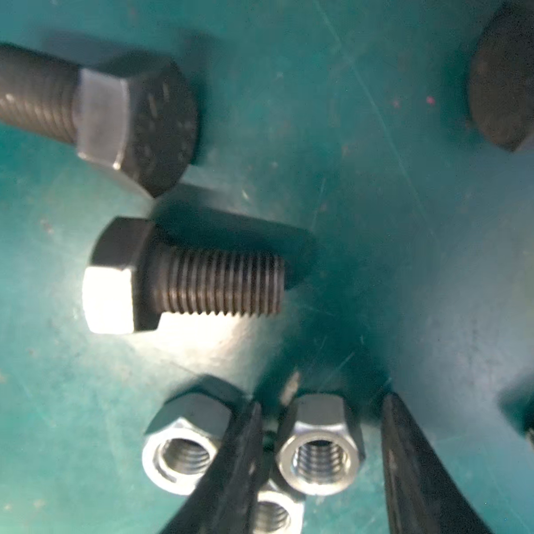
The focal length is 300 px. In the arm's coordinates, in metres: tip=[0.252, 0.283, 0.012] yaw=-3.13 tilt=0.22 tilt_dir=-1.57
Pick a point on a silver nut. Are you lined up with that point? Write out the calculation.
Silver nut: at (319, 455)
Going straight down, the gripper lands at: (325, 432)
Error right in the picture ≈ -0.002 m
Error up in the picture ≈ -0.004 m
Picture right, in the arm's axes = (cos(yaw), sin(yaw)) = (cos(-3.13), sin(-3.13)) = (-1.000, -0.012)
Picture up, in the arm's axes = (-sin(yaw), cos(yaw)) = (0.012, -1.000)
Move = error right × picture right + error up × picture up = -0.002 × (-1.000, -0.012) + (-0.004) × (0.012, -1.000) = (0.002, 0.004) m
New position = tip + move = (0.252, 0.283) + (0.002, 0.004) = (0.254, 0.287) m
Distance to move = √(0.002² + 0.004²) = 0.004 m
Lined up (within 0.02 m)? 0.004 < 0.02, so yes
